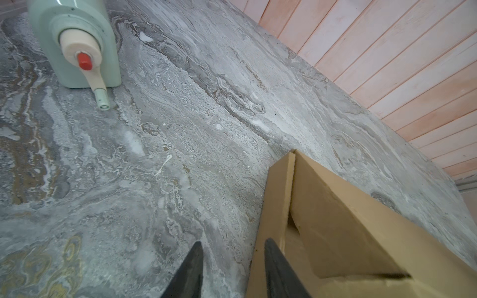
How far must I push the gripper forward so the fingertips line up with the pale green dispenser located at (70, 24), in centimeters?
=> Looks like 10.1 cm.
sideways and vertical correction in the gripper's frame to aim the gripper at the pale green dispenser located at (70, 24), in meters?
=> It's 0.127 m left and 0.114 m up in the gripper's frame.
